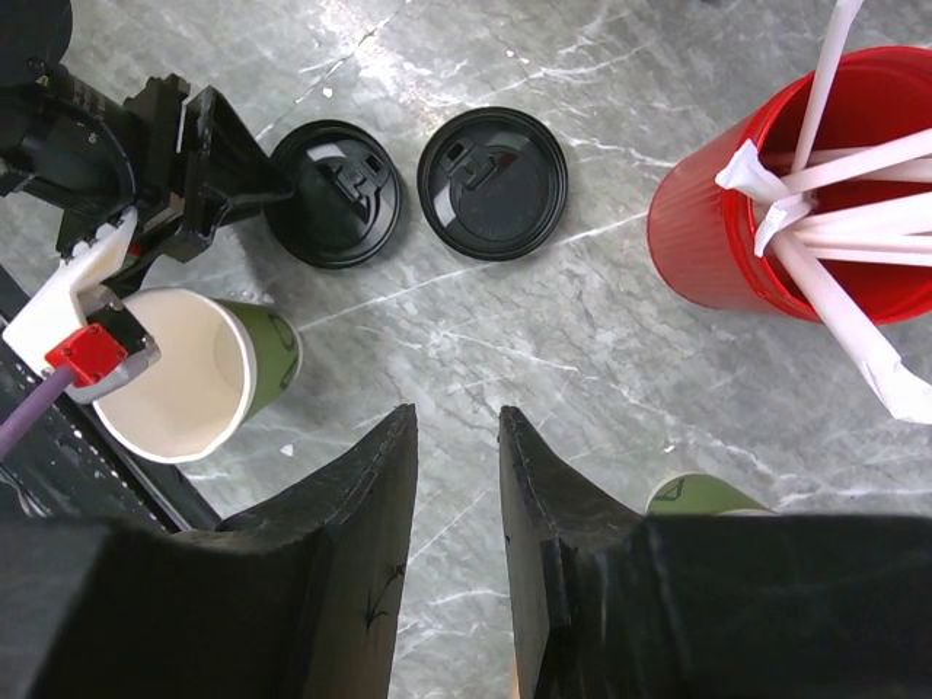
is the black lid seen at (x=342, y=197) on the gripper's right side
no
Give the lateral move that would center the gripper on the red cup seen at (x=728, y=235). Roughly is fine.
Just about 0.11 m right.
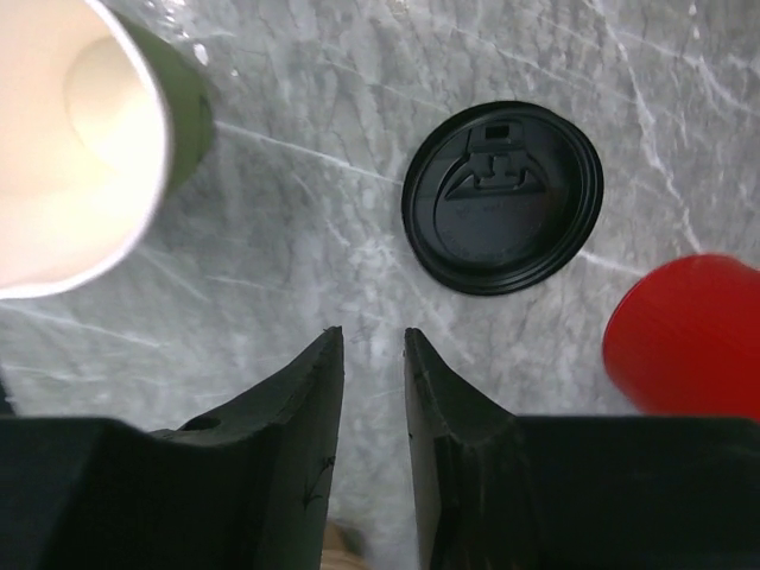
is the round black lid seen at (x=501, y=196) on the gripper's right side
yes
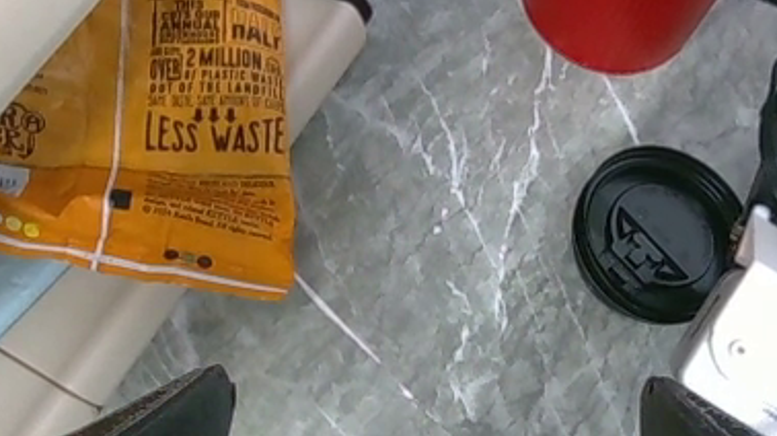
is the orange snack bag seen at (x=188, y=105) on the gripper's right side
no
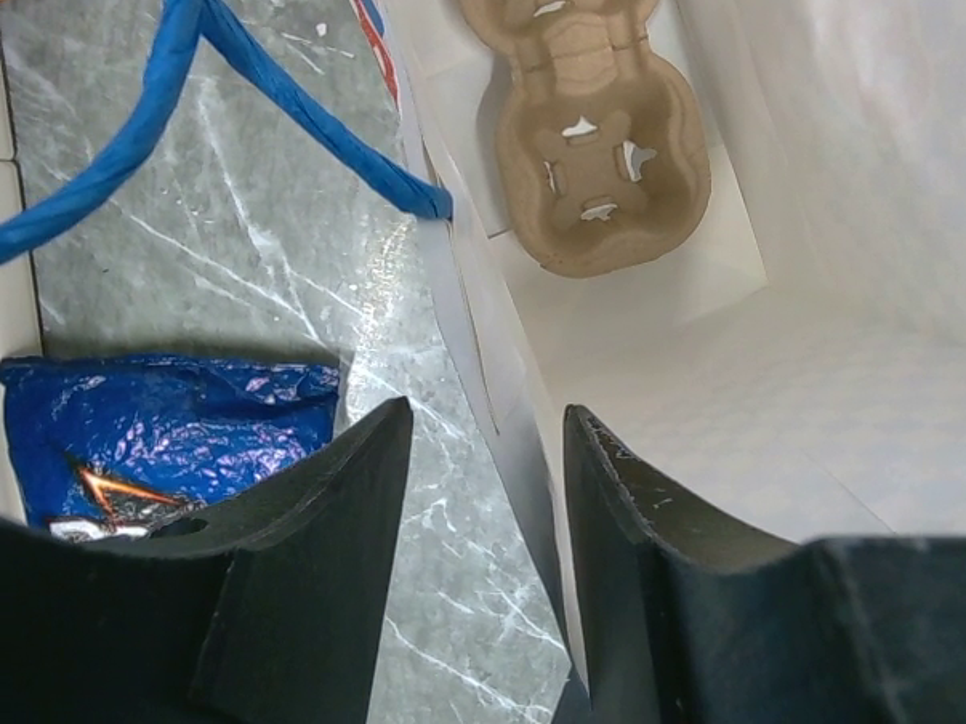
is the crinkled blue snack packet seen at (x=159, y=420) on the gripper's right side
no
